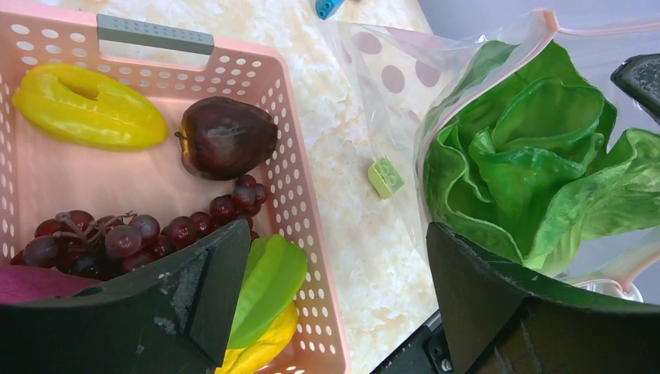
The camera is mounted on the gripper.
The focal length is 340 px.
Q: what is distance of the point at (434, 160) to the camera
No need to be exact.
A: The z-distance from the camera to the point at (434, 160) is 16 centimetres.
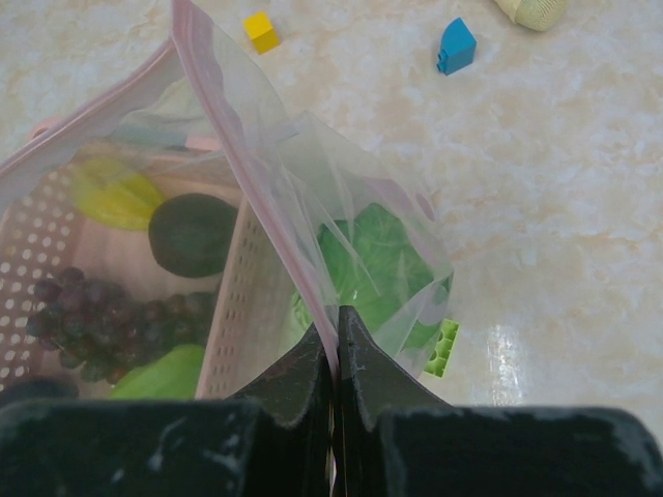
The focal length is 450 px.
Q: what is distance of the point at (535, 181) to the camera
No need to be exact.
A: The z-distance from the camera to the point at (535, 181) is 40 centimetres.
